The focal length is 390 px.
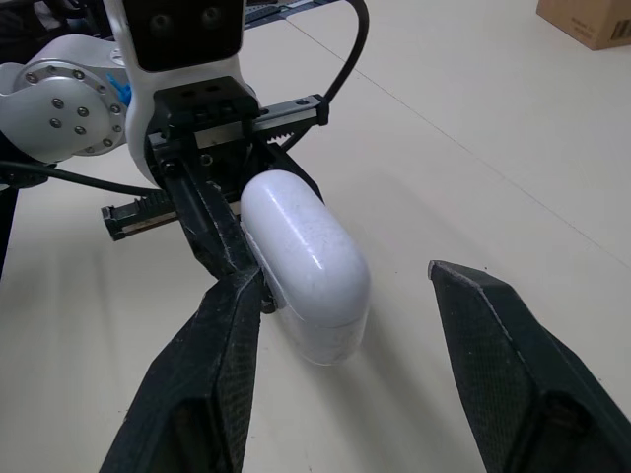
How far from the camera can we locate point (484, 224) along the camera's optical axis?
0.907 feet

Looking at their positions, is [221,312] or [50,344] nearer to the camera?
[221,312]

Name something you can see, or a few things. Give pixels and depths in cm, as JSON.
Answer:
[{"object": "earbud case", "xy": [307, 260], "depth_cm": 8.6}]

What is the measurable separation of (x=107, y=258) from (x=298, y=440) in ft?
0.67

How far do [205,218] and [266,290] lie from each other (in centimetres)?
4.2

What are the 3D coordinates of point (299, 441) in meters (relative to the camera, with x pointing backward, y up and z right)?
(-0.192, -0.103, -0.009)

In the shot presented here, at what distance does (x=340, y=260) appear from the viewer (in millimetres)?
85

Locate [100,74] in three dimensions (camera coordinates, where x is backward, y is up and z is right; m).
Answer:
(-0.208, 0.089, -0.118)

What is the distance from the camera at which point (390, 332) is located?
0.742ft

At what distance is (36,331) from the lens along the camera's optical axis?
0.26 m

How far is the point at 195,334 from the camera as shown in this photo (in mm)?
69

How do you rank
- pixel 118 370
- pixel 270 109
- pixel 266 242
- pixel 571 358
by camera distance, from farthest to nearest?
pixel 118 370
pixel 270 109
pixel 266 242
pixel 571 358

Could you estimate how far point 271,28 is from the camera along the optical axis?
23.62 inches

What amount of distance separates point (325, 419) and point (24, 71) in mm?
243

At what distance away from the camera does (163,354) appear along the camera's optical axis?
6.8 cm

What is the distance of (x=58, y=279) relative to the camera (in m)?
0.29

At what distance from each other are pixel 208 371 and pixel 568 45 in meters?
0.55

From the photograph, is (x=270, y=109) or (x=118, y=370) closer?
(x=270, y=109)
